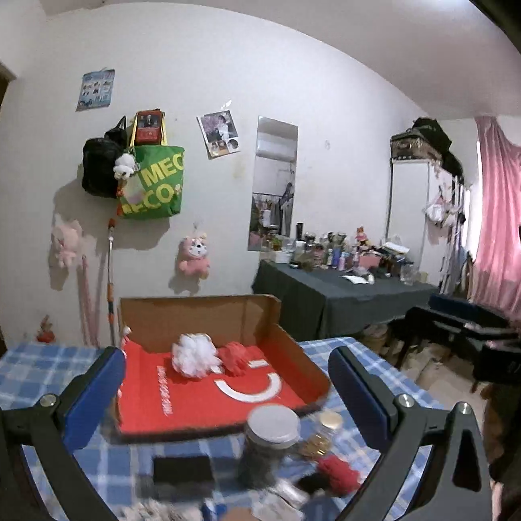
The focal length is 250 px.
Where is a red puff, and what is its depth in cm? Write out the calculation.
Pixel: (233, 353)
Edge pixels: (226, 343), (244, 373)
Apparent span = √((244 − 226)² + (373 − 343)²) = 35 px
Physical span ≈ 7.4 cm
Distance from the camera = focal length × physical span / apparent span = 250 × 7.4 / 35 = 52.9 cm
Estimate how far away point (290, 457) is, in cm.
28.8
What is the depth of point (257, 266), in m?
1.57
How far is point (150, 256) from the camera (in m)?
1.36
